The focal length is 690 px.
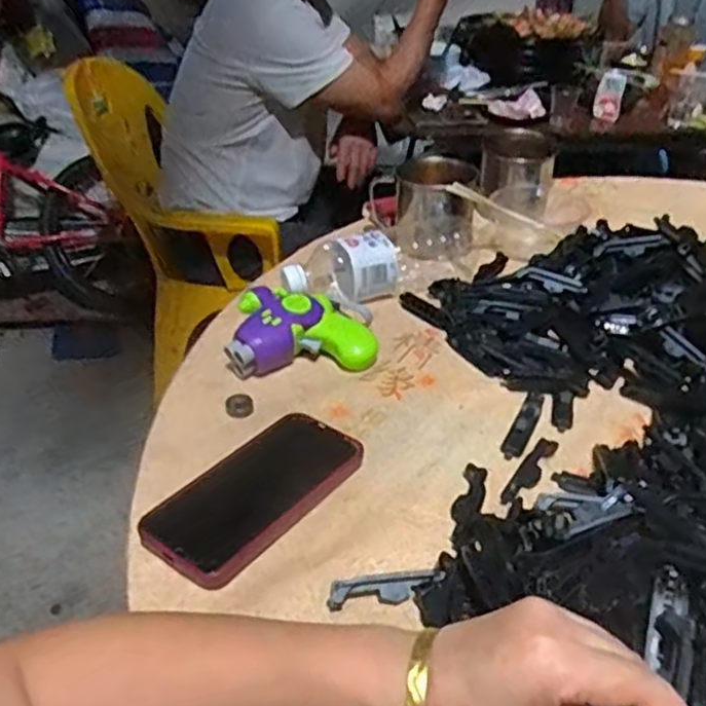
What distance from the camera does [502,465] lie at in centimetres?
52.0

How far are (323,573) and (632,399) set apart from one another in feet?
1.041

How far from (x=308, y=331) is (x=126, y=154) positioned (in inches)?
41.94

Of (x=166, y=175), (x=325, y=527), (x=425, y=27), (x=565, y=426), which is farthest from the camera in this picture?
(x=166, y=175)

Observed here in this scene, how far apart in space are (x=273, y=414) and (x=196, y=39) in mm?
1011

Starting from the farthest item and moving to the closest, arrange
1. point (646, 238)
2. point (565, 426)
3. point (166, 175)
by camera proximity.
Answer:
point (166, 175), point (646, 238), point (565, 426)

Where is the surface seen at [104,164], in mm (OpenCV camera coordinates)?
(-520, -389, 1524)

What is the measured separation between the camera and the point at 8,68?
71.51 inches

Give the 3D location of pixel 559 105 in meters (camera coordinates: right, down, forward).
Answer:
(0.427, -0.502, 1.445)

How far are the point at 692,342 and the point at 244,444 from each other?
394mm

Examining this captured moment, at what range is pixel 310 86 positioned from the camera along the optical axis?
54.01 inches

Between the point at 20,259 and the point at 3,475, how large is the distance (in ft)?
2.052

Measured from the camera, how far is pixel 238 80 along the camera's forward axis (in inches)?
53.06

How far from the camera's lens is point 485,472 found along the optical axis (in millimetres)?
502

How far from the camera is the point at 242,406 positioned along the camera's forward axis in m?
0.571

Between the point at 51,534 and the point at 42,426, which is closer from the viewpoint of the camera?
the point at 51,534

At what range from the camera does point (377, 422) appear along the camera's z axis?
0.562 m

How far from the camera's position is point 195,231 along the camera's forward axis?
140.7 centimetres

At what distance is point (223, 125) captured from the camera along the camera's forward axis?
1.413 metres

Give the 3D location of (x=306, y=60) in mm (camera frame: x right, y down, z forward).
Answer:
(-82, -537, 1338)

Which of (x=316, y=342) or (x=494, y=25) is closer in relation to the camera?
(x=316, y=342)

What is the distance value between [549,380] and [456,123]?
3.410ft

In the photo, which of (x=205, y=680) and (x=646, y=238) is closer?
(x=205, y=680)
